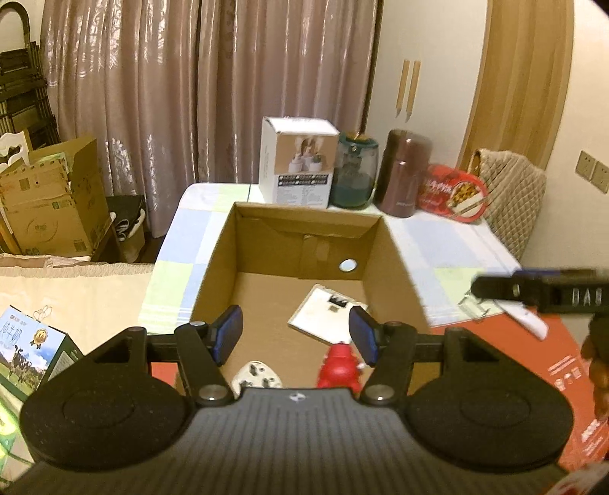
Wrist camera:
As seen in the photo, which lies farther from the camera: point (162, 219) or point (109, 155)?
Point (162, 219)
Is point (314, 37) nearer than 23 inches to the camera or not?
Nope
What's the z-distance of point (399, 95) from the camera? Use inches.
39.7 inches
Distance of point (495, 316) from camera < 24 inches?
Yep
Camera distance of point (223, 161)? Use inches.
56.6 inches
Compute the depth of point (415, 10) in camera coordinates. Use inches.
30.5 inches
